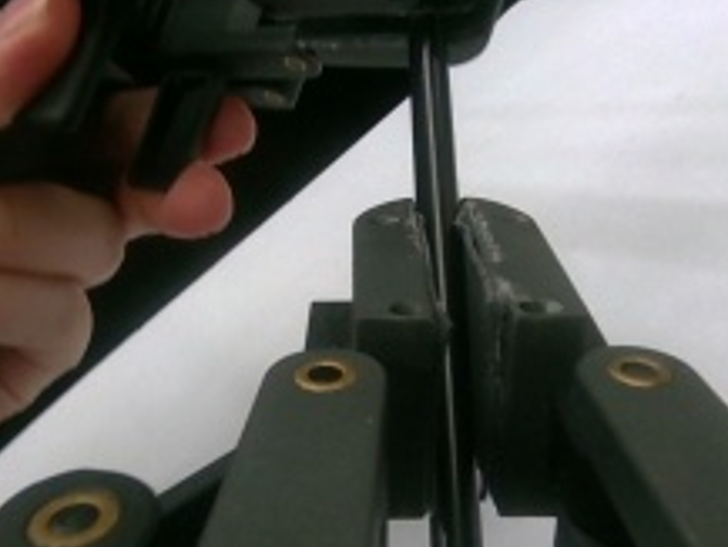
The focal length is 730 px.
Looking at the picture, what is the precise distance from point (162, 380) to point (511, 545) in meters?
0.233

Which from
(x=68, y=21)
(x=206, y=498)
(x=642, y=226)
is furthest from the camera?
(x=642, y=226)

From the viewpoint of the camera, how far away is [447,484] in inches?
3.51

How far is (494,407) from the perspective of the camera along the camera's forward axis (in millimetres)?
82

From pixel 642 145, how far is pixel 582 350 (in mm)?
249

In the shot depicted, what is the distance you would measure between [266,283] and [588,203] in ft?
0.590

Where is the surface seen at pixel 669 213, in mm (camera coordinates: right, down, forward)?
(110, -22, 259)

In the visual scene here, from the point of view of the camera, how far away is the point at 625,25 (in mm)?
410

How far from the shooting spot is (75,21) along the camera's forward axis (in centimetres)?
13.4

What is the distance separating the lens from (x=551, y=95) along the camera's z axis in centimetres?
39.1

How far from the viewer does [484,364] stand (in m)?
0.085

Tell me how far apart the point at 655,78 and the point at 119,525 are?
342 mm

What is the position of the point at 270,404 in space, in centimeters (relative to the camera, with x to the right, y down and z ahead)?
(-0.9, 1.3, 7.1)

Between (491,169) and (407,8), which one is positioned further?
(491,169)

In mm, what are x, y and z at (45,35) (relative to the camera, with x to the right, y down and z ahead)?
(-56, -42, 130)

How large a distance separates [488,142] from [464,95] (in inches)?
3.16

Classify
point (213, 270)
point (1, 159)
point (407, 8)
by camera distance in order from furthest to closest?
point (213, 270), point (1, 159), point (407, 8)

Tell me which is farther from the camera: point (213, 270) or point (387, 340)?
point (213, 270)

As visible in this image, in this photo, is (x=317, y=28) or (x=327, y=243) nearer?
(x=317, y=28)

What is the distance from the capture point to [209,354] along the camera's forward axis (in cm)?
36.7

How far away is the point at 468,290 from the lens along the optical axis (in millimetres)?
97

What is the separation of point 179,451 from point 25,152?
0.187 m

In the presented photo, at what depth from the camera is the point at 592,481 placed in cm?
7.2
